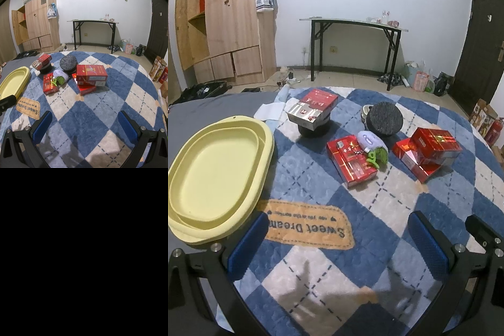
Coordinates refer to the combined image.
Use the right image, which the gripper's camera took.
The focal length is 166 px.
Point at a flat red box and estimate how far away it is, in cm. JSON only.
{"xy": [351, 160], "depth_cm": 27.6}
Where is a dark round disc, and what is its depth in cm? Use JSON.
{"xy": [383, 118], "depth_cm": 29.1}
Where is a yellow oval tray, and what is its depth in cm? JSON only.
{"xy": [213, 171], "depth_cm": 27.3}
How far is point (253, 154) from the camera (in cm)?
29.8
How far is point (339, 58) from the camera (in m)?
1.770
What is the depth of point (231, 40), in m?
1.133
